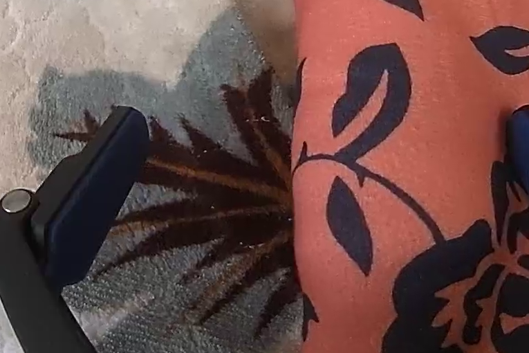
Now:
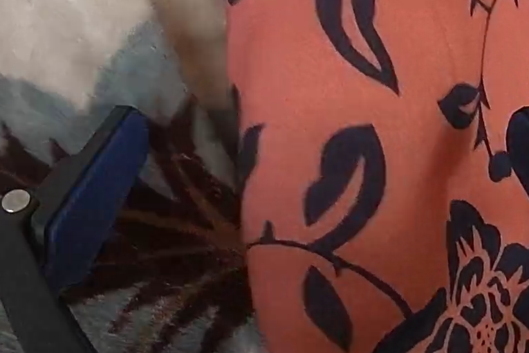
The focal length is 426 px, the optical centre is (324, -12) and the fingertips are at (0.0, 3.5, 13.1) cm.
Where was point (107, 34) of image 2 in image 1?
[195, 24]
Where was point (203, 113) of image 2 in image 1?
[279, 80]
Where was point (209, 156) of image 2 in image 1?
[285, 117]
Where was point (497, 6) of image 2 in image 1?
out of view
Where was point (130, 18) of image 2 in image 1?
[213, 9]
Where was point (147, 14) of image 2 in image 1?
[228, 4]
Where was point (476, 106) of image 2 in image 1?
out of view
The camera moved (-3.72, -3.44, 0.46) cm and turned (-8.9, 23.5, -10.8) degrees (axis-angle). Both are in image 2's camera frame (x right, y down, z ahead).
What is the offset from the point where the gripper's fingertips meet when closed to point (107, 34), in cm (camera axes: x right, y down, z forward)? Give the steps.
Match in image 1: (195, 24)
Lens distortion: too large to triangulate
Depth by eye ≈ 11.2 cm
Right of the camera ≈ -6.3 cm
Down from the camera ≈ 1.3 cm
From the fingertips = (right, down, depth) − fingertips = (-6.3, 1.3, 11.2) − (0.0, 3.5, 13.1) = (-6.3, -2.2, -1.9) cm
If I closed now, would that point be between the fingertips? no
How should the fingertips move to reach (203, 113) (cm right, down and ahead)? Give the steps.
Match in image 1: (279, 80)
Lens distortion: small
With the camera's turn undone = (279, 80) rotated by (8.9, -23.5, 10.8) degrees = (73, -9)
Shift in x = 73 − 203 = -130 px
Pixels from centre = 73 − 324 = -251 px
Depth = (focal length × move right − pixels from centre × move ahead) / shift = (426 × (-3.72) − (-251) × 0.46) / (-130) = (-1584.72 − (-115.46)) / (-130) = -1469.26 / (-130) = 11.3 cm
Right of the camera ≈ -3.4 cm
Down from the camera ≈ 3.5 cm
From the fingertips = (right, down, depth) − fingertips = (-3.4, 3.5, 11.3) − (0.0, 3.5, 13.1) = (-3.4, 0.0, -1.8) cm
If I closed now, would that point be between the fingertips? maybe
